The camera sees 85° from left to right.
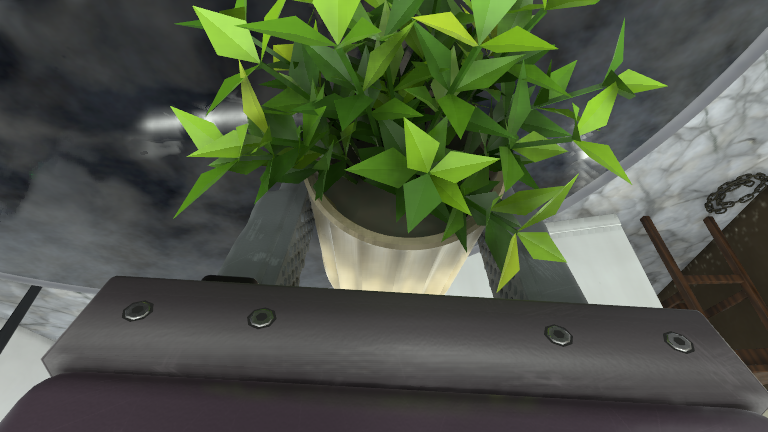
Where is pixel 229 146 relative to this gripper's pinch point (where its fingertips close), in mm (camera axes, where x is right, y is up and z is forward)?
(-38, 2, -75)

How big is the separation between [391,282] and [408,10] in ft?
0.257

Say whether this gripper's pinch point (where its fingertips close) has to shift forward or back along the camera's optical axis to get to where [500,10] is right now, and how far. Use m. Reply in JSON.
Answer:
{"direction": "back", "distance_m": 0.091}

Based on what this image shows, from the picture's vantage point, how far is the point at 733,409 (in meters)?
0.063

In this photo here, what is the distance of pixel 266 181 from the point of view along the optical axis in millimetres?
88

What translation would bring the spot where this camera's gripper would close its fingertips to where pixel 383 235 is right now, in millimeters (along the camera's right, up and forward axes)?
(-5, -17, -56)

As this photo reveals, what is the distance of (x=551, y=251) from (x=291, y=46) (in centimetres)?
8.2

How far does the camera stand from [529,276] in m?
0.105

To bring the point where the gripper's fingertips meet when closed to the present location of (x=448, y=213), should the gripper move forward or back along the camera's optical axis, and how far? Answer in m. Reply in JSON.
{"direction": "back", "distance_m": 0.059}

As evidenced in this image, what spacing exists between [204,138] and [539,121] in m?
0.082

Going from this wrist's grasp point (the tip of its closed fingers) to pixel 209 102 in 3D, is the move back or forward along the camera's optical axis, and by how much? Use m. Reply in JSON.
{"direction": "forward", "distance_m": 0.040}

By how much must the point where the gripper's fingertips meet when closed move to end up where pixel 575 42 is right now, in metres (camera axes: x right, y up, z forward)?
(0.084, 0.068, 0.031)

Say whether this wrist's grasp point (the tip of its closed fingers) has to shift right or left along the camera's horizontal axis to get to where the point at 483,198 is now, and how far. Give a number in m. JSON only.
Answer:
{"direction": "right", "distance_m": 0.019}

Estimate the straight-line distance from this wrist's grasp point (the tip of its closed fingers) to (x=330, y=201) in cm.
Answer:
5.4

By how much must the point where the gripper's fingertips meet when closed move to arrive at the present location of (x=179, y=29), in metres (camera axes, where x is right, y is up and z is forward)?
(-0.089, 0.064, 0.009)

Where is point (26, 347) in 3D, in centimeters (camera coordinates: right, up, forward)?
(-171.2, -63.0, 201.0)

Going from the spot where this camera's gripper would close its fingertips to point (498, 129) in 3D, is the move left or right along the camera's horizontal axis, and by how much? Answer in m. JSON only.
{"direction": "right", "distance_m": 0.019}

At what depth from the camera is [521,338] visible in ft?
0.231

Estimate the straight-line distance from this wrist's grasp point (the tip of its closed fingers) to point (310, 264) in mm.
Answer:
191

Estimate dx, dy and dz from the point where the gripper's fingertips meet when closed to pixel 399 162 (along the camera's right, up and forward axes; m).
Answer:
(-0.002, -0.001, -0.073)
